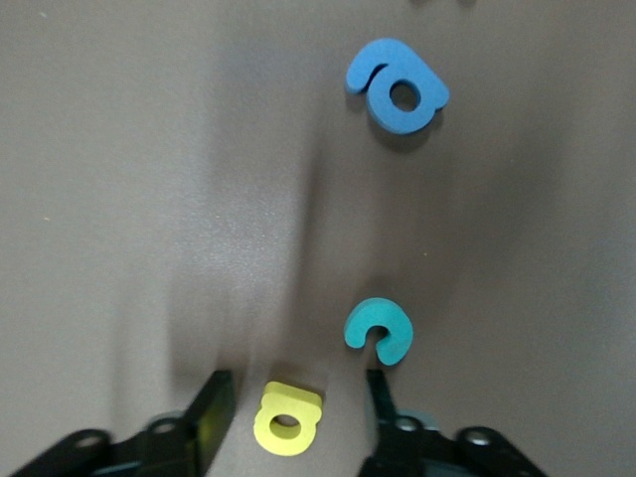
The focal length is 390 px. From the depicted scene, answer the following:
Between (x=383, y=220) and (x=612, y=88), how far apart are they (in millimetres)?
95

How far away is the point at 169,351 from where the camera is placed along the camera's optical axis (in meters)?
0.150

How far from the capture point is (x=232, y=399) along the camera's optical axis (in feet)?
0.501

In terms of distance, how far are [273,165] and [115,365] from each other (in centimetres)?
10.0

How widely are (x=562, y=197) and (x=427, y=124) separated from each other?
58mm

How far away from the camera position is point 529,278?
0.146 m

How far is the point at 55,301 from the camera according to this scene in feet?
0.485

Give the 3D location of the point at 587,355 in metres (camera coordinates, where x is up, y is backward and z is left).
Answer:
(-0.044, -0.150, -0.105)

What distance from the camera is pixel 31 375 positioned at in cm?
15.2

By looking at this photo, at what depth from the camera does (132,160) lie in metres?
0.141

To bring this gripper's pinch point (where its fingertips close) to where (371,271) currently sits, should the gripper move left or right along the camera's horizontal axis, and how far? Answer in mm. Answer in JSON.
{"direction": "right", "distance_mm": 29}

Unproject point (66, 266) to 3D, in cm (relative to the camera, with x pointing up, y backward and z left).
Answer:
(-0.9, -14.6, 9.8)

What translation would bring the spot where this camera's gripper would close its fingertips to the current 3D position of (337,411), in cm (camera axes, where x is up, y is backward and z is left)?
(-0.5, 1.1, -1.7)

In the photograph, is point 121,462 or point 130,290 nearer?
point 121,462

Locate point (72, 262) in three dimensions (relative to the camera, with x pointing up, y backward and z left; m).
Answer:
(-0.008, -0.146, 0.095)

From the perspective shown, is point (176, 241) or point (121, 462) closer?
point (121, 462)

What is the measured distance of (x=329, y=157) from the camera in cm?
14.1

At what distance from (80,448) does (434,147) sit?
0.471 feet

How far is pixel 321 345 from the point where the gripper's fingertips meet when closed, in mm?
29

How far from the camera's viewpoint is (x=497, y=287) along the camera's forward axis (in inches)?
5.78

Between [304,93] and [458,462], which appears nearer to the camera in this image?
[458,462]

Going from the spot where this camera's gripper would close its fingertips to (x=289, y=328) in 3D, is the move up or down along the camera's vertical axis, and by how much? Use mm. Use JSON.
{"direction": "up", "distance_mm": 29}

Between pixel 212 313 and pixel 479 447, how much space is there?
0.328 feet

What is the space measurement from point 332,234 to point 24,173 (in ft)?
0.383

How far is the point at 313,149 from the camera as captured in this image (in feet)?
0.460
